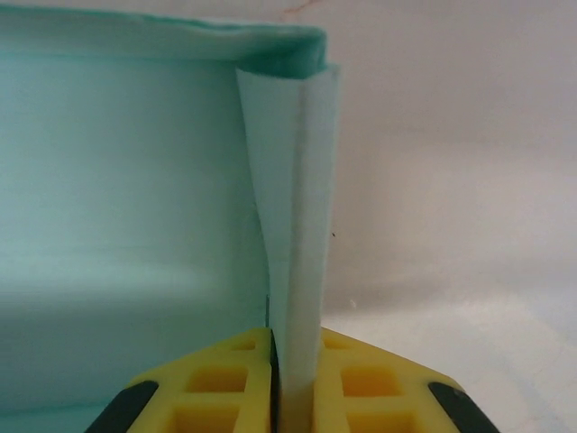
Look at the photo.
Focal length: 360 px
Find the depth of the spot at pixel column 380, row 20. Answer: About 7.9 centimetres.
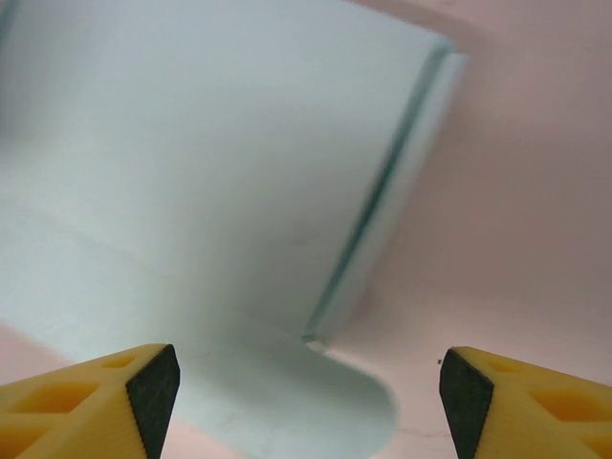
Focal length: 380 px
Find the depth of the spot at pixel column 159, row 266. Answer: About 16.3 centimetres.
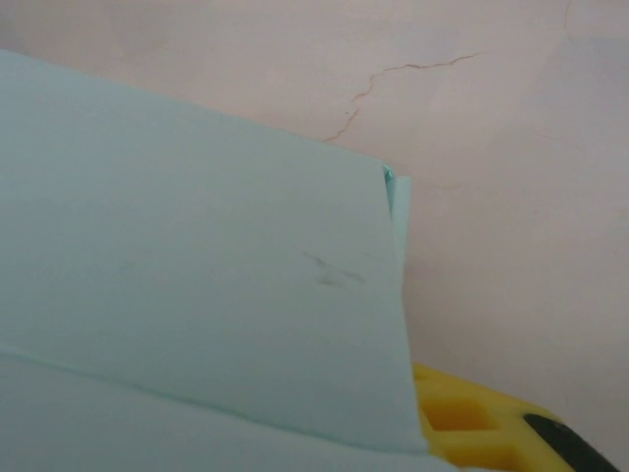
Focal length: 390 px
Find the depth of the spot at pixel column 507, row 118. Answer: About 20.0 centimetres.
